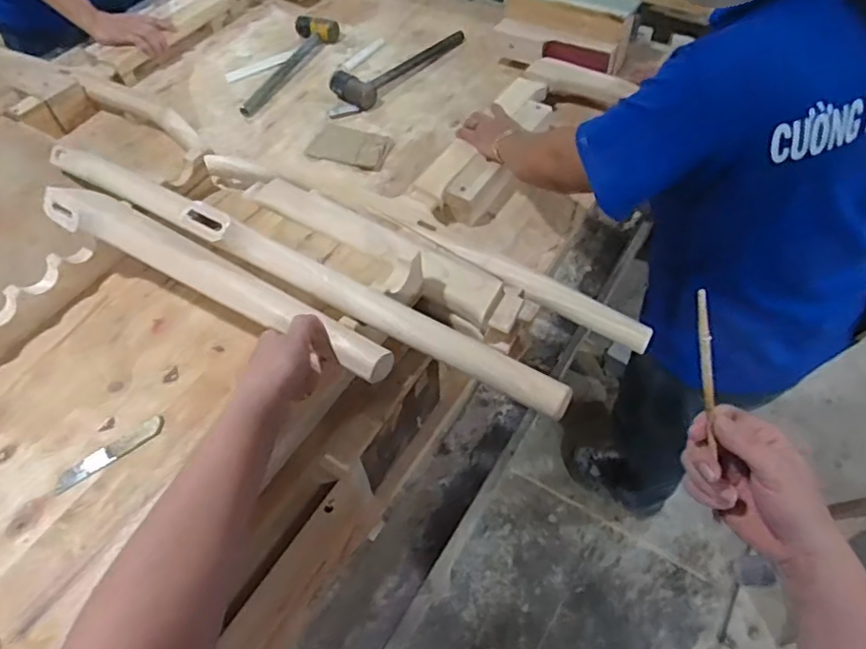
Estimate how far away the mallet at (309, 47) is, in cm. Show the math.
Edge pixels: (239, 110), (338, 23)
Real size parallel to the image plane ≈ 27.5 cm
Size in pixels = sqrt((338 - 239)^2 + (110 - 23)^2) = 132 px
Focal length ≈ 580 px
Depth = focal length * real size / size in pixels = 580 * 27.5 / 132 = 120.8 cm
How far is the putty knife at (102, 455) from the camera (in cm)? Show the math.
Edge pixels: (55, 487), (164, 421)
Real size parallel to the image plane ≈ 12.0 cm
Size in pixels = sqrt((164 - 55)^2 + (487 - 421)^2) = 127 px
Depth = focal length * real size / size in pixels = 580 * 12.0 / 127 = 54.8 cm
